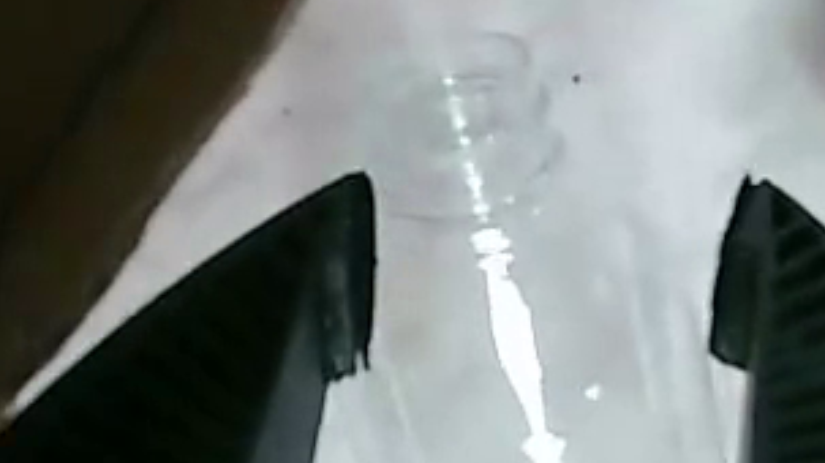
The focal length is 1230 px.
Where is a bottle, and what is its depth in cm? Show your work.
Pixel: (521, 418)
Endpoints: (357, 396), (700, 391)
Span in pixels = sqrt((700 - 357)^2 + (396 - 391)^2) = 343 px
Physical span: about 4.7 cm
Depth = focal length * physical span / span in pixels = 1230 * 4.7 / 343 = 16.9 cm
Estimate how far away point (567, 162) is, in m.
0.156
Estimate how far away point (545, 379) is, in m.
0.166
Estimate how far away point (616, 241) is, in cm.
16.0
